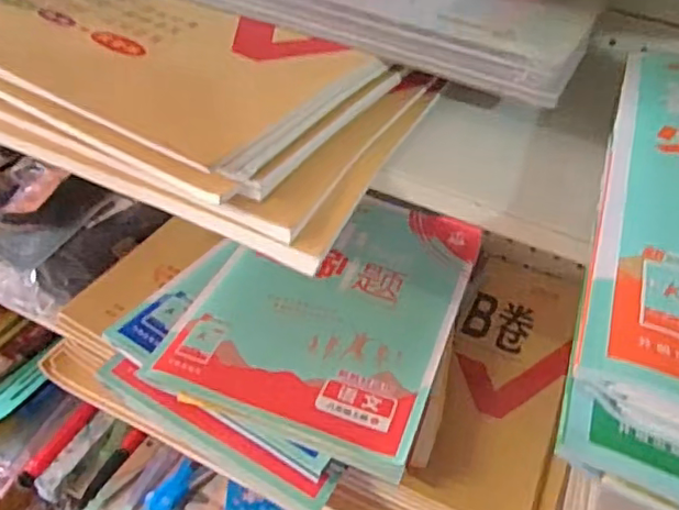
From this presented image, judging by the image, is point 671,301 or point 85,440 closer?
point 671,301

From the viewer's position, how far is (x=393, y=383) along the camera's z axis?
1.590ft

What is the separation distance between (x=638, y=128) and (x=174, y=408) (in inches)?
14.16

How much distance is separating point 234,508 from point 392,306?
1.528 ft

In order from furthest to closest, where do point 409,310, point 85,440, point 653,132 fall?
point 85,440
point 409,310
point 653,132

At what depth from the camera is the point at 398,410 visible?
1.522 ft

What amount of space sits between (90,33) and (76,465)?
71.5 cm

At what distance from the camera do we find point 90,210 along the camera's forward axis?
65.4 centimetres

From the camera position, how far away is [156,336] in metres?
0.504

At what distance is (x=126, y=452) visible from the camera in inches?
35.38

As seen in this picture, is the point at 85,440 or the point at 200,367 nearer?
the point at 200,367

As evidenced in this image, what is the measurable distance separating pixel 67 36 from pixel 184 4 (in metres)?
0.081

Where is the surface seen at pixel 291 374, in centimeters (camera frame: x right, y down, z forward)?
(-3.6, 9.1, 48.5)

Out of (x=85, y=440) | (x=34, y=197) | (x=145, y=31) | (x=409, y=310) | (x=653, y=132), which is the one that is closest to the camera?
(x=653, y=132)

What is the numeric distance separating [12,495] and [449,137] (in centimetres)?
130.5

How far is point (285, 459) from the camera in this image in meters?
0.452

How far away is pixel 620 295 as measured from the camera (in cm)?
22.8

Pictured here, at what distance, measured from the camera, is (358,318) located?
53.3 cm

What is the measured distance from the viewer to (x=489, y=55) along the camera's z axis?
35.3 centimetres

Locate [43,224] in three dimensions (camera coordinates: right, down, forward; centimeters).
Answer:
(-29.3, -3.0, 63.0)

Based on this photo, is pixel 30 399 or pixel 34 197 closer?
pixel 34 197

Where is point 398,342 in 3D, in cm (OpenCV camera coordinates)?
(4.8, 7.1, 51.6)

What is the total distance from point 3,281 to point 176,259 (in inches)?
6.81
